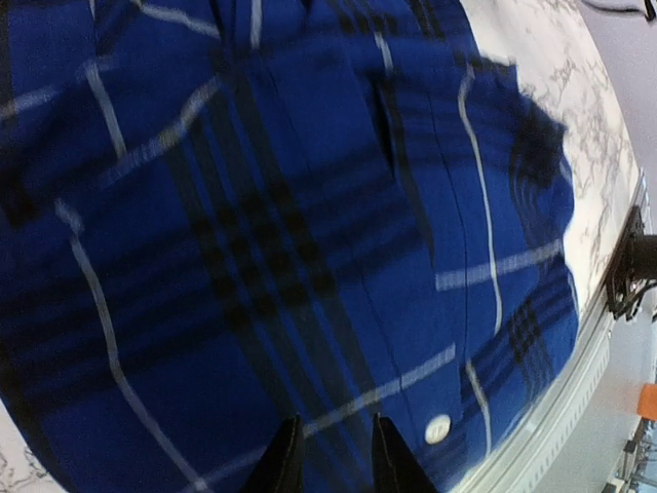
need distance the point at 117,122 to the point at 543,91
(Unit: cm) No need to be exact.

32 centimetres.

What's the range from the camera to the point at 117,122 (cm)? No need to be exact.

10 centimetres.

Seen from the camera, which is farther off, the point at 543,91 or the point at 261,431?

The point at 543,91.

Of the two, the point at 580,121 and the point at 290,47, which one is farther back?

The point at 580,121.

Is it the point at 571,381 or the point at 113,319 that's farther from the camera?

The point at 571,381.

